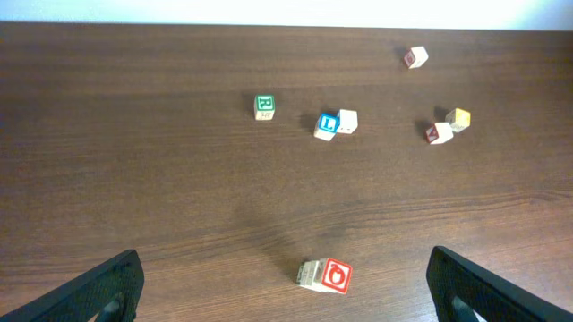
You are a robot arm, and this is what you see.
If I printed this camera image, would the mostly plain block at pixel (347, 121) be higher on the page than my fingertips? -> yes
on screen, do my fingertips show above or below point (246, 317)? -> above
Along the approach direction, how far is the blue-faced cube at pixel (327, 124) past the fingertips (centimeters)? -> 39.4 centimeters
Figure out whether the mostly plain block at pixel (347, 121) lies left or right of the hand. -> right
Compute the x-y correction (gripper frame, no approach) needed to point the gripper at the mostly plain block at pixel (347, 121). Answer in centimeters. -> right: 10.3 centimeters and down: 8.4 centimeters
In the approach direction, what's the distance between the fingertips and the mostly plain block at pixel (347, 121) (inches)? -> 16.0 inches
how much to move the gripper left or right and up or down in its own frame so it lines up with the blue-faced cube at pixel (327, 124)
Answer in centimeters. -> right: 6.6 centimeters and down: 8.6 centimeters
